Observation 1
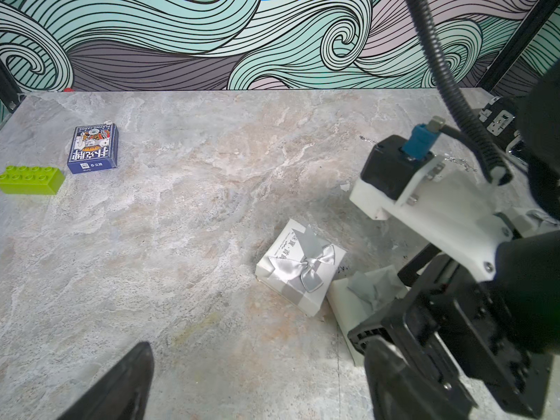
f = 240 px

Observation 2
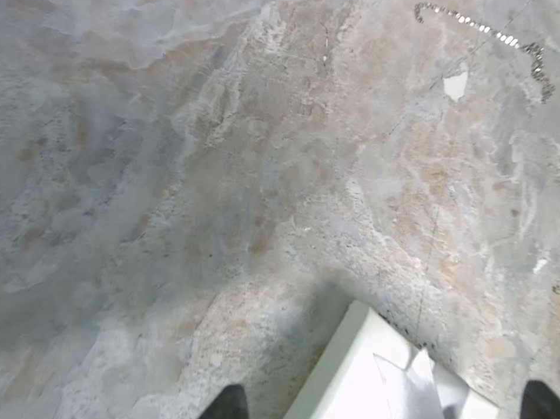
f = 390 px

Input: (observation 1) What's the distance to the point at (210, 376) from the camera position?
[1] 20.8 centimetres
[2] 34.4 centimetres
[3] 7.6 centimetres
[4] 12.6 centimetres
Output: [1]
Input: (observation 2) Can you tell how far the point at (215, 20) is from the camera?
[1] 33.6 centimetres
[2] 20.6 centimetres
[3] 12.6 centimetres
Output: [2]
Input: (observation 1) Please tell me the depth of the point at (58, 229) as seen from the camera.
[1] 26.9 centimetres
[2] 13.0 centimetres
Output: [1]
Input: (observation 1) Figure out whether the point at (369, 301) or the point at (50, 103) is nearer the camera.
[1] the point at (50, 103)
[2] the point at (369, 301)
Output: [2]
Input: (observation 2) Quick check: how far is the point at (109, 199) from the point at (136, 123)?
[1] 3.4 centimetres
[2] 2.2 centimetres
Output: [1]
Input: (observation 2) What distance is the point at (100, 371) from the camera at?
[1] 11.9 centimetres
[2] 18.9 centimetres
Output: [2]
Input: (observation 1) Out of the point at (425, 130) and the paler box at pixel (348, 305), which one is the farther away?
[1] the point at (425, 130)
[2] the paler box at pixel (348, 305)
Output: [2]
